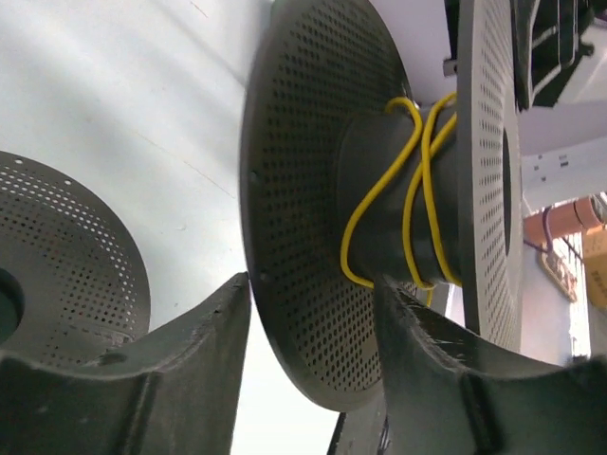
**Question:** Of the point at 413,322 and the point at 72,303, which is a longer way from the camera?
[1] the point at 413,322 [2] the point at 72,303
**Answer:** 2

**Question:** I want the one farther from the camera, the point at 106,158 or the point at 365,295.
[1] the point at 365,295 [2] the point at 106,158
**Answer:** 2

**Question:** Depth check: which is nearer the camera, the point at 413,194 or the point at 265,409?
[1] the point at 265,409 [2] the point at 413,194
**Answer:** 2

**Question:** How far away from the viewer does the point at 299,212 sit?
[1] 15 cm [2] 26 cm
**Answer:** 1

**Question:** how far the point at 299,212 from the point at 106,158
[1] 29 cm [2] 126 cm [3] 264 cm [4] 60 cm
**Answer:** 1

